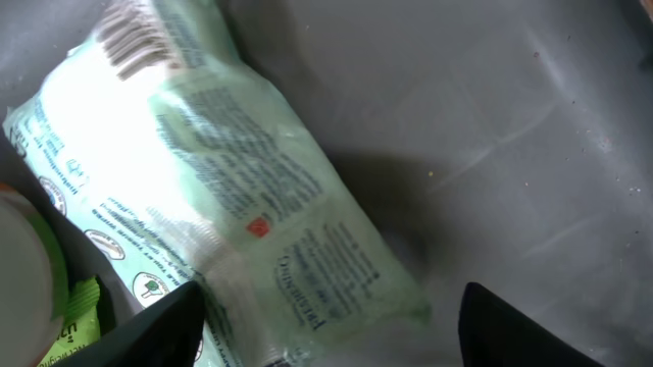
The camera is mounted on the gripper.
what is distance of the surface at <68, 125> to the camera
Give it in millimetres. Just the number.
88
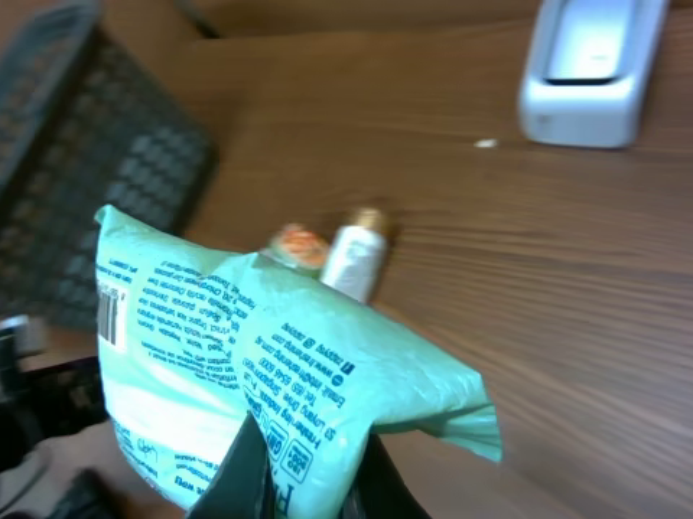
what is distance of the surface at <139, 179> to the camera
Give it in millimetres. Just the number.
618
